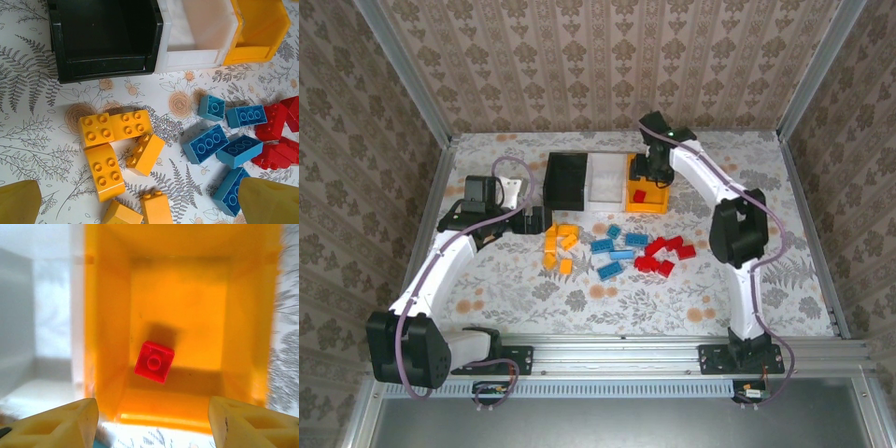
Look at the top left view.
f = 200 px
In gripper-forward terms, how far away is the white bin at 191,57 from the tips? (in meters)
About 0.218 m along the axis.
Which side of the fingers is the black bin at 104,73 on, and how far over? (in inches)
1.6 in left, roughly.
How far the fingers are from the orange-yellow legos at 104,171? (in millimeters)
Around 142 mm to the orange-yellow legos at 104,171.
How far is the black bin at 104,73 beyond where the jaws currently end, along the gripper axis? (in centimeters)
The black bin at 104,73 is 16.6 cm ahead.
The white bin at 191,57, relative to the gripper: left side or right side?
Should be right.
